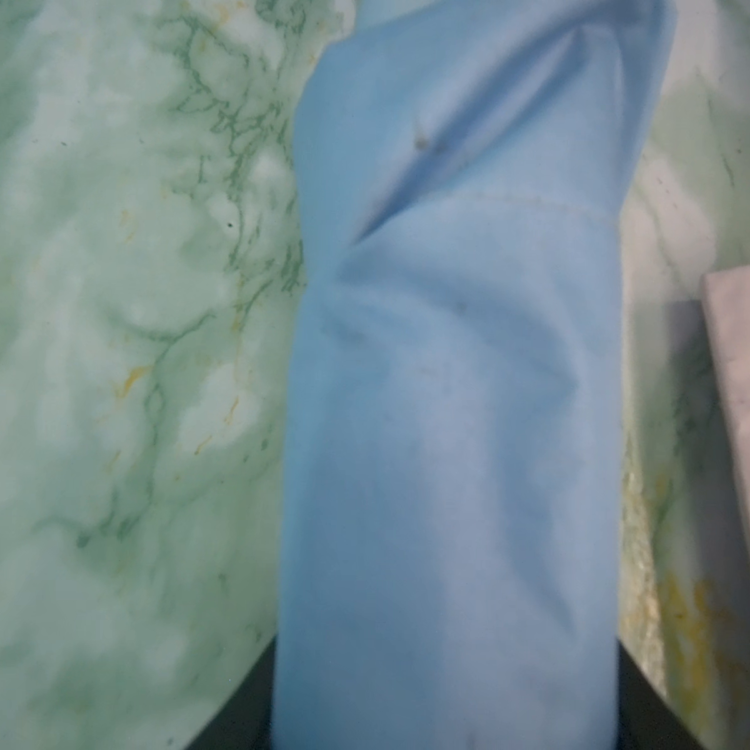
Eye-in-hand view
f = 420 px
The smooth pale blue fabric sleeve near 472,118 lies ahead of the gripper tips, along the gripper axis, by 2.0 centimetres.
